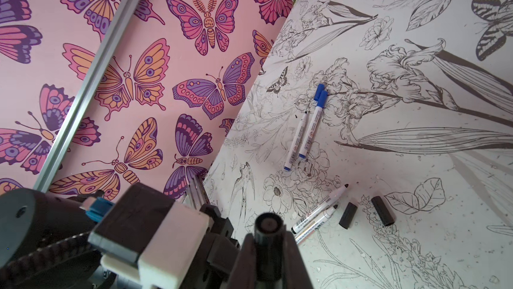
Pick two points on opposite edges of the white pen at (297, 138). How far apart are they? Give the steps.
Physical size ≈ 12.6 cm
Opposite edges: (287, 170), (306, 111)
Size in pixels = √((306 - 287)² + (170 - 111)²) = 62 px
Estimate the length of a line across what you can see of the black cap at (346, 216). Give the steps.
Physical size ≈ 3.4 cm
Opposite edges: (342, 226), (353, 204)
Size in pixels = √((353 - 342)² + (226 - 204)²) = 25 px
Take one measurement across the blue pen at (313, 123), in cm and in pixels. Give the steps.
Physical size ≈ 13.8 cm
Opposite edges: (301, 158), (325, 91)
Size in pixels = √((325 - 301)² + (158 - 91)²) = 71 px
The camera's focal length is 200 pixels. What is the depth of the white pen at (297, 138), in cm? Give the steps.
Distance from the camera = focal length · physical size / size in pixels = 200 · 12.6 / 62 = 40.6 cm
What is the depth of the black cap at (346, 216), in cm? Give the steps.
Distance from the camera = focal length · physical size / size in pixels = 200 · 3.4 / 25 = 27.2 cm
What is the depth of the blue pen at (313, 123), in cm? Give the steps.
Distance from the camera = focal length · physical size / size in pixels = 200 · 13.8 / 71 = 38.9 cm
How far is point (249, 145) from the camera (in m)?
0.569
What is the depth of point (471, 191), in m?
0.218
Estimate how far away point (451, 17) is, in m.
0.295
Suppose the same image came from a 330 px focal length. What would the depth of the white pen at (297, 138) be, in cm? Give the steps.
Distance from the camera = focal length · physical size / size in pixels = 330 · 12.6 / 62 = 67.1 cm
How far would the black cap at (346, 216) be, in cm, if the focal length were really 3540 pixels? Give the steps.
Distance from the camera = focal length · physical size / size in pixels = 3540 · 3.4 / 25 = 481.4 cm
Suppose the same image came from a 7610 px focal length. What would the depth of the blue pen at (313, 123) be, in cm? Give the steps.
Distance from the camera = focal length · physical size / size in pixels = 7610 · 13.8 / 71 = 1479.1 cm
